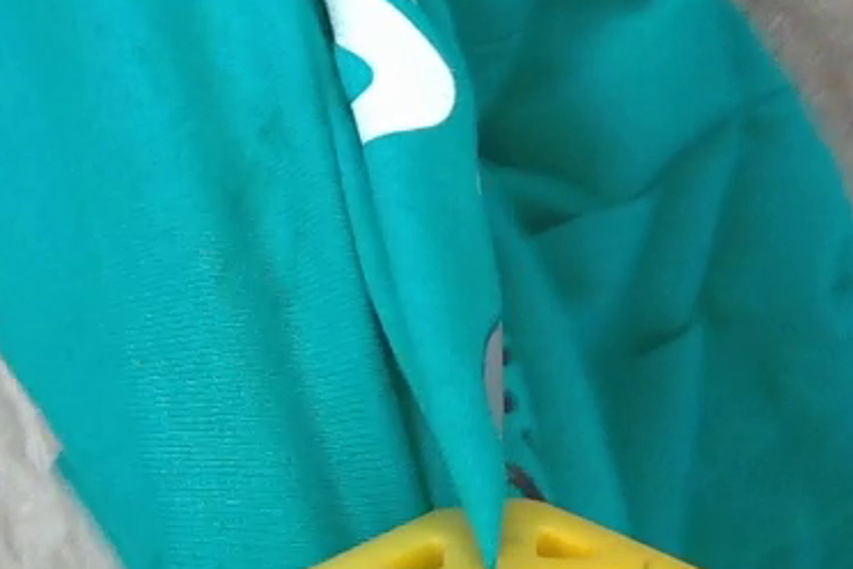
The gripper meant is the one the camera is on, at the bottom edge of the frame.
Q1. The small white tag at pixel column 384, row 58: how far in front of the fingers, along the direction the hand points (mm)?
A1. 35 millimeters.

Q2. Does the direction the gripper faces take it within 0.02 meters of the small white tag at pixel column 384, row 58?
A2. No.

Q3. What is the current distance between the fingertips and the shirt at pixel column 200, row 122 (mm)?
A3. 62 millimeters.

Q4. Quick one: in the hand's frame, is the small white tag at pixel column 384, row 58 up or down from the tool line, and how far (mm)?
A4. Up: 43 millimeters.

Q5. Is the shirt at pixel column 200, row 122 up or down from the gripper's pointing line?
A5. Up.

